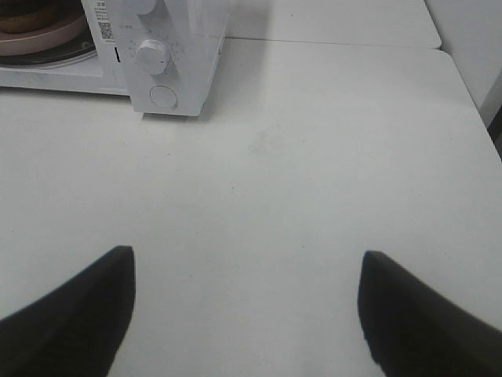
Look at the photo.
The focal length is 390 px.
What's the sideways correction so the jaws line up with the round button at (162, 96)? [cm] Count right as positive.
-10.6
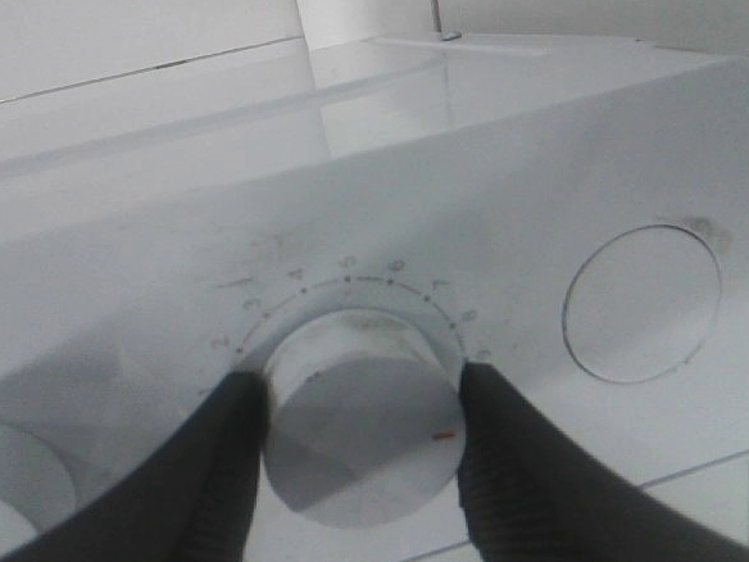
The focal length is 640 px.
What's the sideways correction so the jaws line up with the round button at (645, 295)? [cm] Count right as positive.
+6.0
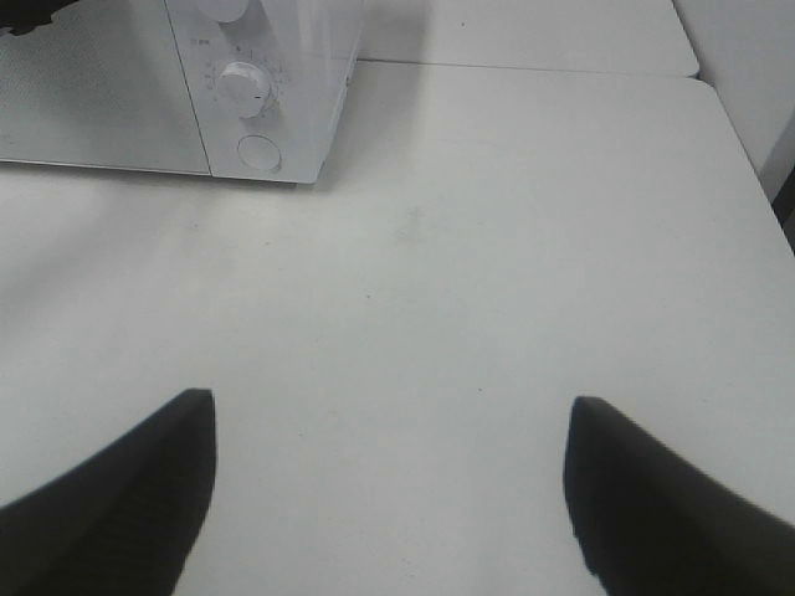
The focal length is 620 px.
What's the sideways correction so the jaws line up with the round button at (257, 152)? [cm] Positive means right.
-10.6
